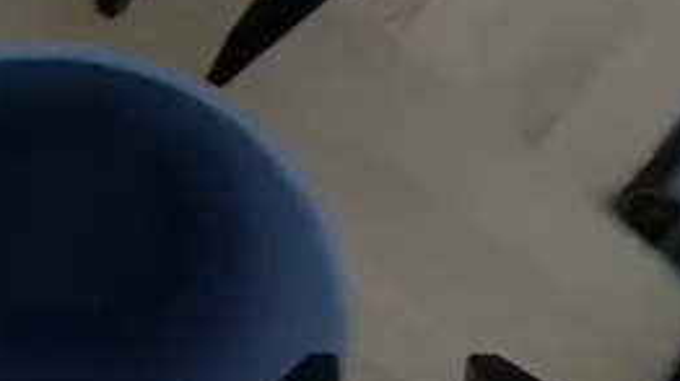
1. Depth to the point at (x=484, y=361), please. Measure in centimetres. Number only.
10.1
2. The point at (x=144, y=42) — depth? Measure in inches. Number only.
9.1
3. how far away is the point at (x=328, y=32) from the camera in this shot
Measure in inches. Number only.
9.8
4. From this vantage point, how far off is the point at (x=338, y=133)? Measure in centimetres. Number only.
25.4
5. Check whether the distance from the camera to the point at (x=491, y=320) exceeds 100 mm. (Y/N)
Y
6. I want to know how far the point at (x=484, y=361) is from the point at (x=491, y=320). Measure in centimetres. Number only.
18.3
